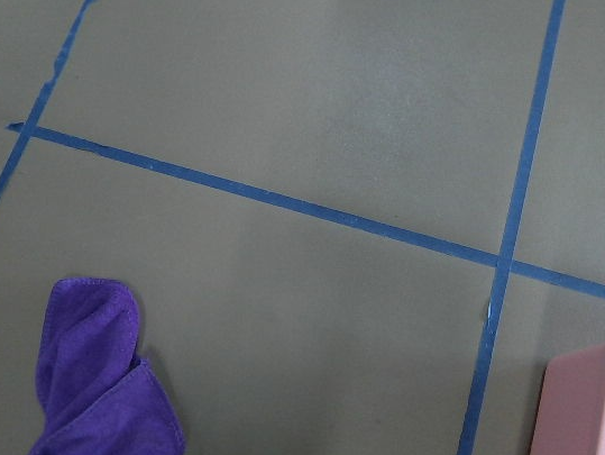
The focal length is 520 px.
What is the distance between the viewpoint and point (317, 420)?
372 mm

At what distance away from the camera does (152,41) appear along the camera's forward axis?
1.495 feet

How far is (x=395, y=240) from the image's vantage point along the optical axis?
1.330 feet

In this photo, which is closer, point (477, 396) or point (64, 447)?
point (64, 447)

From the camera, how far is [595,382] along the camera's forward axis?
0.298m

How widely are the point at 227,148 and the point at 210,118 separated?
0.032 m

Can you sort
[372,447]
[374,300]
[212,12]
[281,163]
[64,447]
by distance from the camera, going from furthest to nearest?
[212,12] > [281,163] > [374,300] > [372,447] > [64,447]

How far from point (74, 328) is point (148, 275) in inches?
2.56

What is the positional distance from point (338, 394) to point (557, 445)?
0.143m

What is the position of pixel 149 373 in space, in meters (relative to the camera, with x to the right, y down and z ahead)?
(-0.107, 0.103, 0.363)

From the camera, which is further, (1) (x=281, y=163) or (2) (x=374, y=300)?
(1) (x=281, y=163)

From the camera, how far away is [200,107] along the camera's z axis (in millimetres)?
438

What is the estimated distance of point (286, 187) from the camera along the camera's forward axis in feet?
1.372

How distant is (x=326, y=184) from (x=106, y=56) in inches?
8.87

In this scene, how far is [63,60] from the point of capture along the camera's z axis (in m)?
0.452

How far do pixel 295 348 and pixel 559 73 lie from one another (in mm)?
317

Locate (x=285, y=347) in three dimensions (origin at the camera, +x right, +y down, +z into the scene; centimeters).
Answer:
(-1.3, 9.0, 38.6)

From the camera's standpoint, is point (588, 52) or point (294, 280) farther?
point (588, 52)

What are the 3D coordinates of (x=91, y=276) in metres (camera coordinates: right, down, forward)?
(-0.165, 0.039, 0.403)

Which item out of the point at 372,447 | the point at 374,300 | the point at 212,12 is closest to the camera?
the point at 372,447

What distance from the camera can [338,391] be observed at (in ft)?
1.237

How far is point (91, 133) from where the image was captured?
1.421ft

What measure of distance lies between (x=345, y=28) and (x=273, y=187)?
158 mm
